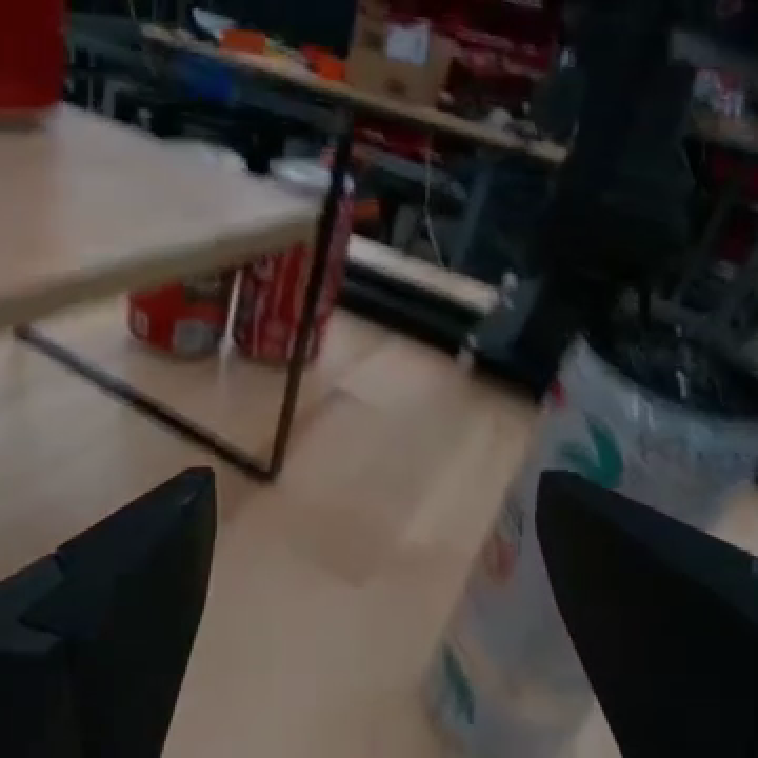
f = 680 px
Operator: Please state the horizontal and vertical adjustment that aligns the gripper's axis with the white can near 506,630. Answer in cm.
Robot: 4.9 cm to the right, 9.2 cm down
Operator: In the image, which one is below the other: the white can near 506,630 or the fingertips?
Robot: the white can near 506,630
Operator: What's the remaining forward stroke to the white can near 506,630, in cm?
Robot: 8.0 cm
